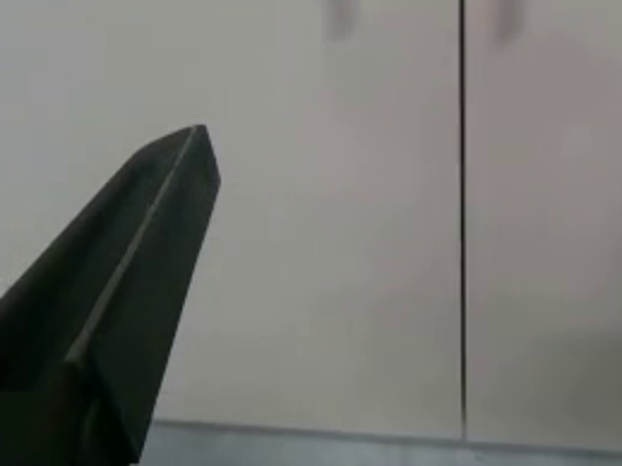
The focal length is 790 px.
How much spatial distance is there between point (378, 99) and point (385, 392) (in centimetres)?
30.6

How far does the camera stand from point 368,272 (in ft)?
1.66

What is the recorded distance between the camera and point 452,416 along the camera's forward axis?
2.092 feet

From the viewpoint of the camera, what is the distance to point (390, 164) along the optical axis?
1.395 feet

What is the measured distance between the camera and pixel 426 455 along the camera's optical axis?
0.81 m

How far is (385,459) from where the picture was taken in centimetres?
81.4

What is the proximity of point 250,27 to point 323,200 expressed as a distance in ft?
0.40

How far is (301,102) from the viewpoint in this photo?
40.2cm

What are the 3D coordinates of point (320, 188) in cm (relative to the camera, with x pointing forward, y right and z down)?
(44.9, 0.8, -2.6)

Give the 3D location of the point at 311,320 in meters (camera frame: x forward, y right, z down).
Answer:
(0.559, 0.003, 0.060)

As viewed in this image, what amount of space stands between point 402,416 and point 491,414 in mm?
74

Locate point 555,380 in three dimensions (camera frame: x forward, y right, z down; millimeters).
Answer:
(571, 185, 111)

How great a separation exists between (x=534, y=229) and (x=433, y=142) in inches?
3.48

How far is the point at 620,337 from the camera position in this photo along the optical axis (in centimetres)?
51.3

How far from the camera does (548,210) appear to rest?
1.407ft

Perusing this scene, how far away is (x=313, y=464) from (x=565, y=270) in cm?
44.2

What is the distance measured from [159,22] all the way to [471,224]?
0.665 ft

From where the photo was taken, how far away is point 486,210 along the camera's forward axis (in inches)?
17.27
